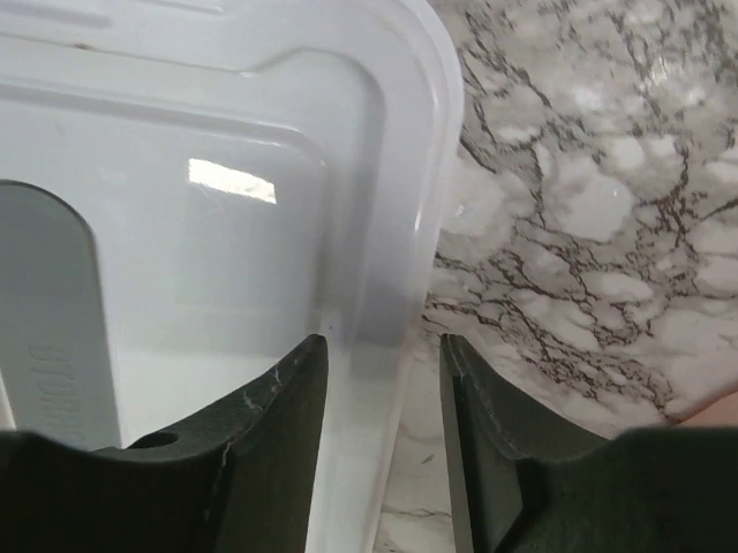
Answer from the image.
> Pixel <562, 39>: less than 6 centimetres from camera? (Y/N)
N
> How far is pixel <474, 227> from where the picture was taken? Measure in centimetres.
Around 15.3 centimetres.
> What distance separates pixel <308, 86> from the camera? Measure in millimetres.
Depth: 133 millimetres.
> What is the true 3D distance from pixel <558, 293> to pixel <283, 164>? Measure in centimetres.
Around 9.7 centimetres.
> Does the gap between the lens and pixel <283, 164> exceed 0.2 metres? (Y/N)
N
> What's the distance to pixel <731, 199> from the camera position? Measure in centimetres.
I'd estimate 14.7 centimetres.
